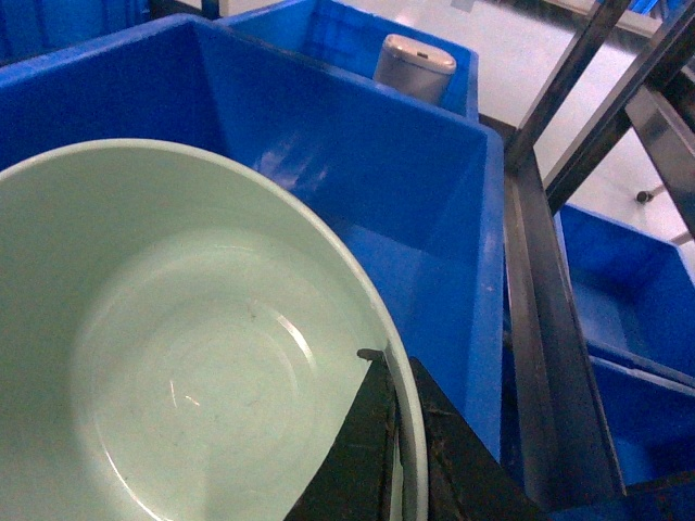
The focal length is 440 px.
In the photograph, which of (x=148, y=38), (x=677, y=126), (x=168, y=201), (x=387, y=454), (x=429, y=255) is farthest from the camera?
(x=677, y=126)

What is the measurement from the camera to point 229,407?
11.8 centimetres

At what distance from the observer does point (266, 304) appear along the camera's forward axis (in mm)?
118

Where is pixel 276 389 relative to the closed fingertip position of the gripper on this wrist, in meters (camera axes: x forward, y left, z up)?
(0.016, 0.031, -0.010)

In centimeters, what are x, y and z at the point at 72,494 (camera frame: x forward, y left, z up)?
(11.4, 7.6, -6.0)

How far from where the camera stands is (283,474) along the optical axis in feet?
0.369

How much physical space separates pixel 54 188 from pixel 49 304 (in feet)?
0.120

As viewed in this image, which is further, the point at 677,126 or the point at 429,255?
the point at 677,126

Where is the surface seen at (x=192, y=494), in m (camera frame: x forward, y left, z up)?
(0.114, 0.044, -0.060)

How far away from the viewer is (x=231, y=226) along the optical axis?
0.107 m

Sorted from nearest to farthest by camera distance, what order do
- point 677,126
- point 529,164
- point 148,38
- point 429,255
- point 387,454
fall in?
point 387,454 → point 148,38 → point 429,255 → point 677,126 → point 529,164

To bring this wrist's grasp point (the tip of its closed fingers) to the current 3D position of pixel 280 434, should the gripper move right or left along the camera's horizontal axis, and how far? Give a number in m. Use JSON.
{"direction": "left", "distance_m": 0.030}

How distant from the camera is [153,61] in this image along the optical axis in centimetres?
39.9

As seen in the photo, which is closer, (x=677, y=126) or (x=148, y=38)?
(x=148, y=38)

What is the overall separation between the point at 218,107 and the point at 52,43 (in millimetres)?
404

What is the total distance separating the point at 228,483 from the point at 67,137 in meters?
0.327

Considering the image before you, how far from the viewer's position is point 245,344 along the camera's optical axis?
0.395 ft

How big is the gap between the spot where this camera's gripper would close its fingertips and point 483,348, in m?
0.135

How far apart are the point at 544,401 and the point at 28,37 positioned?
85.5cm

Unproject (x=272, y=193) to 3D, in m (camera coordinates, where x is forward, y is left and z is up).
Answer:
(0.080, 0.016, 0.014)

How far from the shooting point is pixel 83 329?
0.385 ft

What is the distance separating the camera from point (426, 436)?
7.3cm

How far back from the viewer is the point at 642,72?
0.672 m

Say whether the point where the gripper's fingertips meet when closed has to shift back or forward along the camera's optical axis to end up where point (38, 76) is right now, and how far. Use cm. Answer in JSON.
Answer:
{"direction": "forward", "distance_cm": 19.0}

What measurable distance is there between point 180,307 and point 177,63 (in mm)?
403

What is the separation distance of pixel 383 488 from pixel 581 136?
0.869m

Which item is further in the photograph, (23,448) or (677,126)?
(677,126)
